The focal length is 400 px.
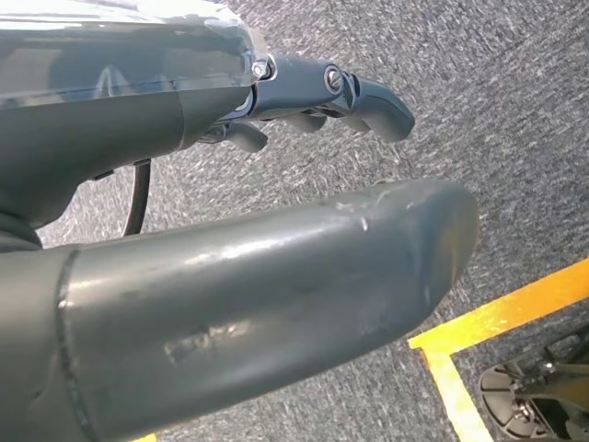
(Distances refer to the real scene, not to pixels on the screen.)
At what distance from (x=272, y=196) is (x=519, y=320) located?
426 millimetres

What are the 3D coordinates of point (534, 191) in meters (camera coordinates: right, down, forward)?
(0.299, -0.037, 0.484)

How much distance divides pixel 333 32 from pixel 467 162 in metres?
0.32

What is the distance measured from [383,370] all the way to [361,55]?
48.5 cm

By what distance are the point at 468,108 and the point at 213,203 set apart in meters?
0.48

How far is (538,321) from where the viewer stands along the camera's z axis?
46.9 centimetres

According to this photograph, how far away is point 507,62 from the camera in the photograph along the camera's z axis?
51.2cm

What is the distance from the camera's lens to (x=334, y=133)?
2.132ft

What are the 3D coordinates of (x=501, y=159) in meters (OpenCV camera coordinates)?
(0.269, -0.080, 0.508)

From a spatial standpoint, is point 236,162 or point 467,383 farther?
point 236,162

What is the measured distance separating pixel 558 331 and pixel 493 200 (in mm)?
176

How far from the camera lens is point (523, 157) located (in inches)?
19.44

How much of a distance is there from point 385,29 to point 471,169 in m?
0.26

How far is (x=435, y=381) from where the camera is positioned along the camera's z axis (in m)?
0.53

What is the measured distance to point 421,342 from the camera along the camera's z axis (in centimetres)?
54.5

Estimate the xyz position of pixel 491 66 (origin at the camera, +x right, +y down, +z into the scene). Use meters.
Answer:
(0.264, -0.206, 0.522)

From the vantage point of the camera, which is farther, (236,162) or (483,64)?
(236,162)

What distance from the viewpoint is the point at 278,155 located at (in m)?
0.71

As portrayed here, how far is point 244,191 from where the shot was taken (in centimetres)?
74.7

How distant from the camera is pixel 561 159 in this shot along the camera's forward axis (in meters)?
0.47
